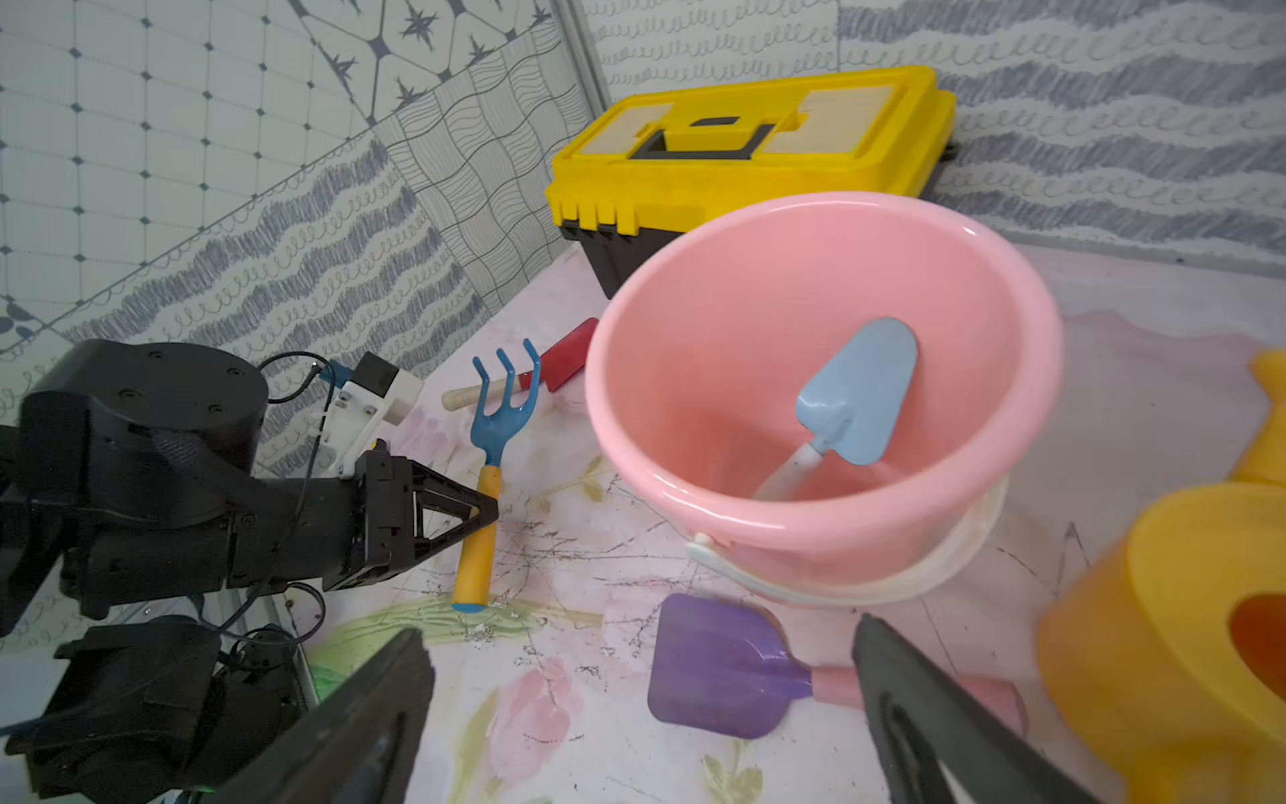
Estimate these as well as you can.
Let's figure out how wide the bucket is. In inches, please.
Answer:
8.3
What's the range from the camera to the can in inches?
Answer:
6.6
Camera-to-purple spade range in inches?
Answer:
11.7
